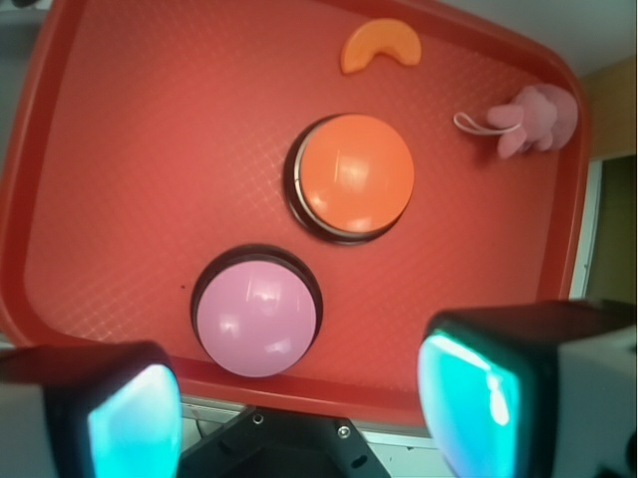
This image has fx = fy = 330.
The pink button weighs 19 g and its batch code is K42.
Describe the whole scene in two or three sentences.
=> A red tray with a textured surface holds two round dome-topped buttons, one orange and one pink, both with dark bases. A small orange curved piece lies near the top edge, and a pink toy-like object with a white loop sits in the upper right corner. The gripper's two fingers, with glowing cyan faces, are visible at the bottom of the view.
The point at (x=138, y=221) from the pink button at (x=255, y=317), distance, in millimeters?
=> Approx. 101 mm.
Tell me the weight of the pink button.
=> The pink button weighs 19 g.
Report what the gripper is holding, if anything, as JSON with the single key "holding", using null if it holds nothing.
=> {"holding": null}
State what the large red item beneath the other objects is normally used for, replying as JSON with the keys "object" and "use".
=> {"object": "tray", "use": "holding or carrying items"}
